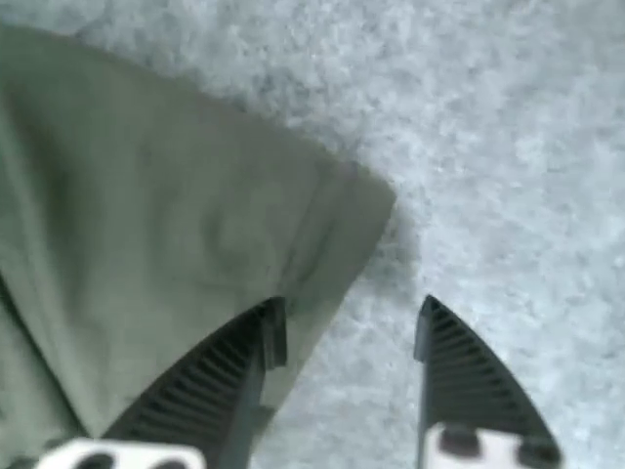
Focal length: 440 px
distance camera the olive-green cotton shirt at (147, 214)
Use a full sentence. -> Seen from the camera, the olive-green cotton shirt at (147, 214) lies at a depth of 4.6 inches.
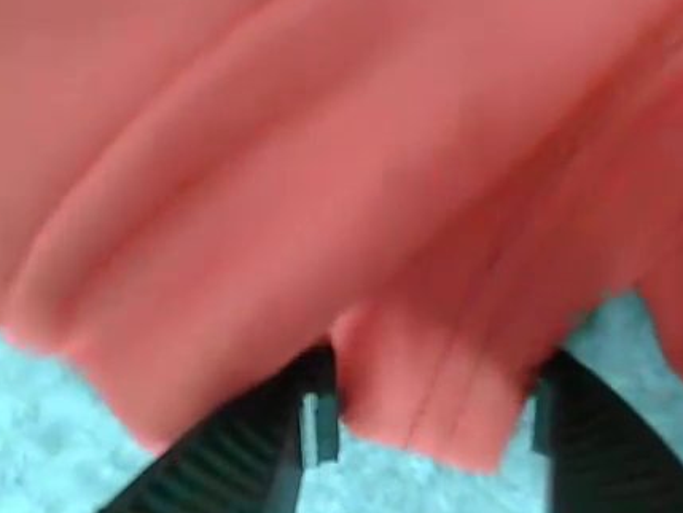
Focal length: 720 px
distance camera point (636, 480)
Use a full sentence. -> Seen from the camera, point (636, 480) lies at a depth of 3.6 inches.
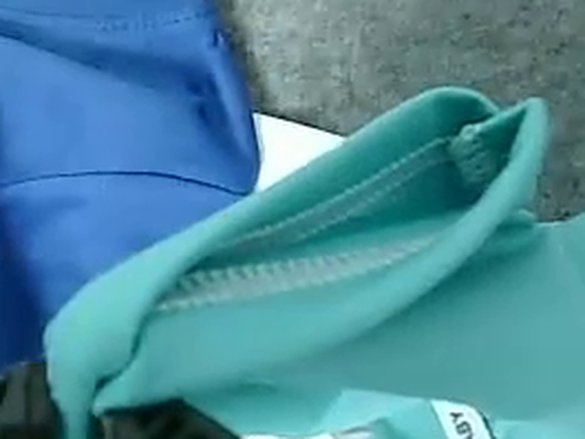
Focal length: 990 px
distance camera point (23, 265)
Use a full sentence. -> Seen from the camera, point (23, 265) lies at a depth of 10.4 inches.
